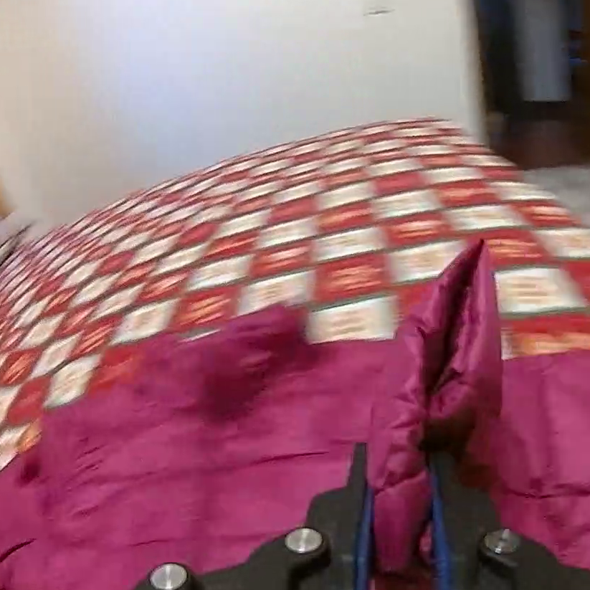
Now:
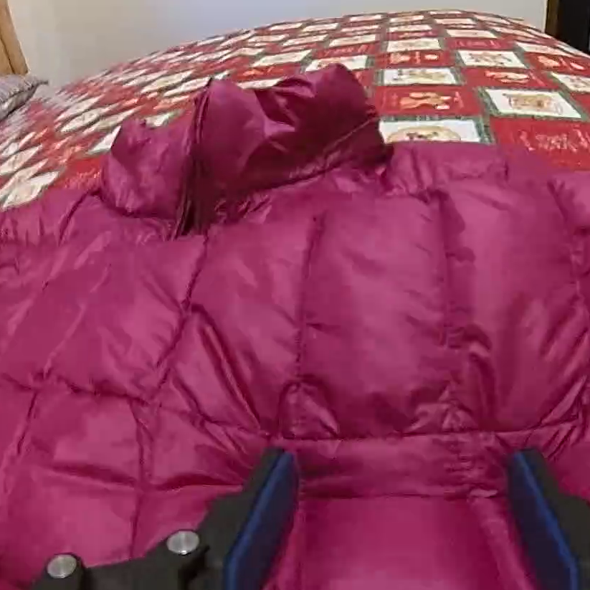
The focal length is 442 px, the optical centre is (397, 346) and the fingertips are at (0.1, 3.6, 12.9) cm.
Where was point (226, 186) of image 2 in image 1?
[237, 394]
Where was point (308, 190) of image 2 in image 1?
[282, 392]
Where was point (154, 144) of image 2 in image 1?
[181, 358]
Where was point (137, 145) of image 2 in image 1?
[168, 359]
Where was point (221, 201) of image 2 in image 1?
[236, 402]
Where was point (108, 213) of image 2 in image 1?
[162, 409]
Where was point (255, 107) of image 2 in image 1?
[242, 350]
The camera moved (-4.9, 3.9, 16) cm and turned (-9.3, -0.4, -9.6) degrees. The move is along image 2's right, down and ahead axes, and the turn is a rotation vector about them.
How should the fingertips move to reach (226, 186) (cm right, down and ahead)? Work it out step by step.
In image 1: (237, 394)
Lens distortion: too large to triangulate
Depth: about 18.4 cm
Right of the camera: about -7.9 cm
Down from the camera: about -7.4 cm
Offset = (right, down, depth) - fingertips = (-7.9, -7.4, 18.4) - (0.1, 3.6, 12.9) = (-8.0, -11.0, 5.5) cm
Is that point where the fingertips would close? no
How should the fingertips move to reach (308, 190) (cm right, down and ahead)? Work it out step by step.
In image 1: (282, 392)
Lens distortion: too large to triangulate
Depth: about 19.3 cm
Right of the camera: about -4.1 cm
Down from the camera: about -7.3 cm
Offset = (right, down, depth) - fingertips = (-4.1, -7.3, 19.3) - (0.1, 3.6, 12.9) = (-4.2, -10.9, 6.4) cm
Is that point where the fingertips would close? no
